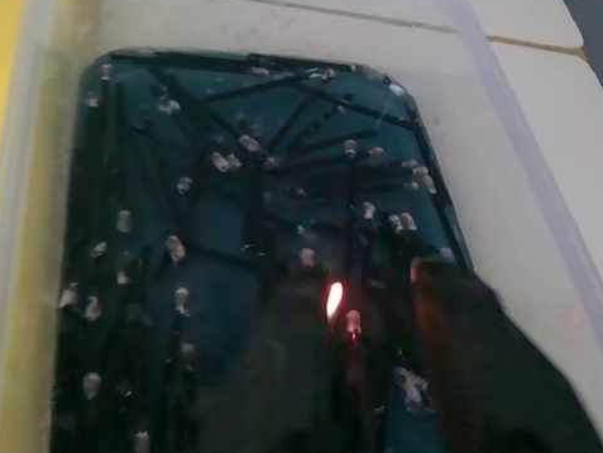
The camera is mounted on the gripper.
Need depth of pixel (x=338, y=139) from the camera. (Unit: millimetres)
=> Roughly 184 millimetres
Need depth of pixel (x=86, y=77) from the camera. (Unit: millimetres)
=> Roughly 165 millimetres
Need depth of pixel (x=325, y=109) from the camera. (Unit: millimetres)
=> Roughly 191 millimetres
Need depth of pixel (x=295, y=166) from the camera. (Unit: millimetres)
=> Roughly 174 millimetres
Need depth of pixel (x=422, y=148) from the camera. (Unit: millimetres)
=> Roughly 190 millimetres
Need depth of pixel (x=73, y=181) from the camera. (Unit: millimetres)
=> Roughly 150 millimetres
